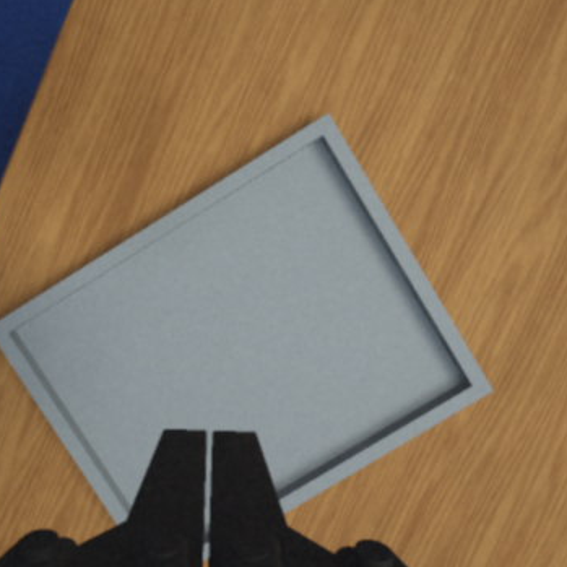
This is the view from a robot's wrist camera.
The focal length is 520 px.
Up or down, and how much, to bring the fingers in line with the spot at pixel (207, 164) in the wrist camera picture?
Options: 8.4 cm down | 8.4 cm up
8.4 cm up
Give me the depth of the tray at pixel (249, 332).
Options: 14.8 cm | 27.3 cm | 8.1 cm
27.3 cm
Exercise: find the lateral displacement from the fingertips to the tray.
1.9 cm right
